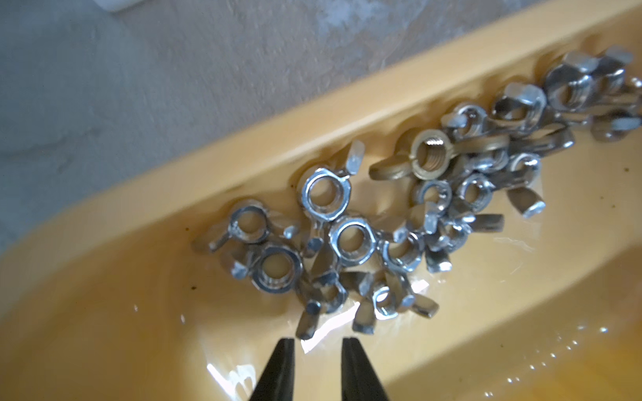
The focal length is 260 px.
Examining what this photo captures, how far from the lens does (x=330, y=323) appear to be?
0.370 feet

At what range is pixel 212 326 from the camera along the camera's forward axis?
103 mm

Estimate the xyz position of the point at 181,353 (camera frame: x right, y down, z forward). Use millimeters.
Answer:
(-53, 55, 100)

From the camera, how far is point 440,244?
0.317ft

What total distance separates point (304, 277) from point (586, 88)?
0.424 feet

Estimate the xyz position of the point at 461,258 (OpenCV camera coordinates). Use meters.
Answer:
(0.062, 0.024, 0.117)

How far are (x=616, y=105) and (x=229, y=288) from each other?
164mm

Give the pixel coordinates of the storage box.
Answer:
(242, 149)

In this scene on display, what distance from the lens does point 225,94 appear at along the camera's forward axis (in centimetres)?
9.3

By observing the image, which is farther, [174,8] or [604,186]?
[604,186]

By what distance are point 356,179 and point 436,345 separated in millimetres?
85

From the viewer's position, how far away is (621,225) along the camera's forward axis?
0.418 feet

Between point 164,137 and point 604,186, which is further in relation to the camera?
point 604,186

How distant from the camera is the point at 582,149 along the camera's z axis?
11.6 cm

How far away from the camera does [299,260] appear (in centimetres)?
9.8

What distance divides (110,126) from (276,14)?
66mm

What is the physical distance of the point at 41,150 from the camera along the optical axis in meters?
0.087
